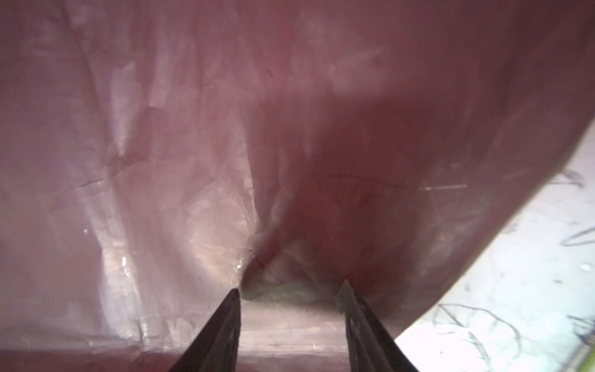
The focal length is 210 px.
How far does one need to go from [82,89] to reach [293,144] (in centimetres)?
8.0

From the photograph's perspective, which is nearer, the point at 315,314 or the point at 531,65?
the point at 531,65

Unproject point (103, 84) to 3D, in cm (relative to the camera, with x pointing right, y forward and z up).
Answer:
(-6.8, 7.5, 3.2)

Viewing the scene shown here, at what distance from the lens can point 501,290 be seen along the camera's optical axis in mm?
86

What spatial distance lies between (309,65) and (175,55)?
4.5 cm

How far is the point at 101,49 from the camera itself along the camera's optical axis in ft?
0.239

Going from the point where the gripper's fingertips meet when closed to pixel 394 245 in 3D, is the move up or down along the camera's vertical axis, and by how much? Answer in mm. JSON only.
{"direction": "up", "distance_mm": 26}

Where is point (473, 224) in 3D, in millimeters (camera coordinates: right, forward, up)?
(69, 80, -16)

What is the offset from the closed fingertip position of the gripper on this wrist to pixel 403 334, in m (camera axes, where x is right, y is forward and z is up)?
(0.053, 0.003, -0.016)

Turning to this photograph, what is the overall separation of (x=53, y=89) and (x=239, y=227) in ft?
0.279

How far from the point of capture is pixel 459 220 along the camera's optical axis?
0.080 meters

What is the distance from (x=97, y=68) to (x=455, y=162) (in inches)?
5.19

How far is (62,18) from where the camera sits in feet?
0.238

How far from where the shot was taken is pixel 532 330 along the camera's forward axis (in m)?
0.089

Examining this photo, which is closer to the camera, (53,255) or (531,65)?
(531,65)

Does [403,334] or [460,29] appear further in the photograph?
[403,334]

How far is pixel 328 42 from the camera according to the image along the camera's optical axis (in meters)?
0.068

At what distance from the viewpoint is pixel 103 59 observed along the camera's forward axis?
7.4 centimetres

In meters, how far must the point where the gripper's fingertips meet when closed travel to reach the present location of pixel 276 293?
0.007

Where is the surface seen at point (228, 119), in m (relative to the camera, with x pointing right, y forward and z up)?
(-0.023, 0.076, 0.021)

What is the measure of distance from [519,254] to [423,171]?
0.050m

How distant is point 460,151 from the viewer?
0.074 m

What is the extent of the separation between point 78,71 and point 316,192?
9.7 cm

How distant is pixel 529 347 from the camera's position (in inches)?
3.60

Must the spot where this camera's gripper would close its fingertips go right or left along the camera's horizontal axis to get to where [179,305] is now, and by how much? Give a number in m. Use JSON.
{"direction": "left", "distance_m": 0.054}
